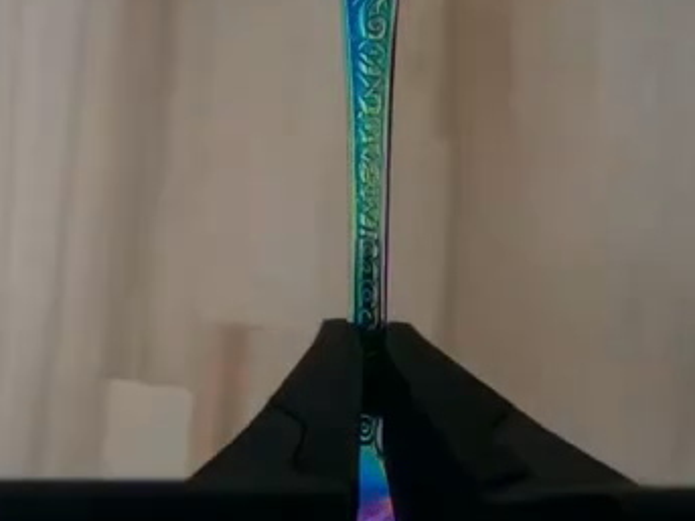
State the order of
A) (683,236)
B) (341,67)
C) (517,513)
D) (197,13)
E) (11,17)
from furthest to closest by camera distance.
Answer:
(11,17) → (197,13) → (341,67) → (683,236) → (517,513)

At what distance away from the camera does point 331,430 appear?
0.227 ft

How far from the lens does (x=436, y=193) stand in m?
0.219

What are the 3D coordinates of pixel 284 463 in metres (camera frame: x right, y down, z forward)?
(-0.006, 0.019, 0.062)

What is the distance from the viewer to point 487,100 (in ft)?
0.705

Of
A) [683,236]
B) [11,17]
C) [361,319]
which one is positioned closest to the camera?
[361,319]

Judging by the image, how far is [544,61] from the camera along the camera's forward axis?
0.209 metres

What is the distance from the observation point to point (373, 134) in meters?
0.104

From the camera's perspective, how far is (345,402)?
0.251ft

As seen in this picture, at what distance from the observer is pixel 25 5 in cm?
29.3

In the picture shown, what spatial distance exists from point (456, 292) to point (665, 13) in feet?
0.344

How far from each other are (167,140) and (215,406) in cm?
10.6

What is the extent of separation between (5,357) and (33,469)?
0.163ft

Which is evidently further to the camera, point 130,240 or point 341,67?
point 130,240

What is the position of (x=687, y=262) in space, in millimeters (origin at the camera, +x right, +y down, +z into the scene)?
(98, 1, 192)

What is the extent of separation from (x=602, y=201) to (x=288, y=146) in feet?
0.356

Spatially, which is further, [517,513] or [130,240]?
[130,240]

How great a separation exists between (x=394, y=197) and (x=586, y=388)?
85 mm

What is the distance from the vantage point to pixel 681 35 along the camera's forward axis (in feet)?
0.642

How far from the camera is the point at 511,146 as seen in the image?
0.693ft

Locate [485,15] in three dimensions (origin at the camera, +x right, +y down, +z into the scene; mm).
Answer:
(45, -81, 217)

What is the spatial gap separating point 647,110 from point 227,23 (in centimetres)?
15.4
